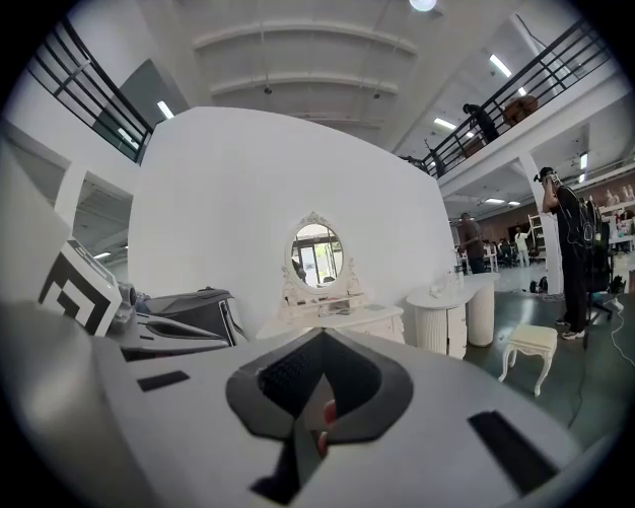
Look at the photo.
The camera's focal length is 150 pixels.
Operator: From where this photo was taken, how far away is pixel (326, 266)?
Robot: ~4.4 ft
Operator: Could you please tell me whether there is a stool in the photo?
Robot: Yes, there is a small stool with curved legs on the right.
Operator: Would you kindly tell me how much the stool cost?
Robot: The photo can't tell me that.
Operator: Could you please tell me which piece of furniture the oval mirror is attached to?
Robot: The oval mirror is on top of the white dressing table.
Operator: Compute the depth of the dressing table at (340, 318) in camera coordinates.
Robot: ~3.2 ft
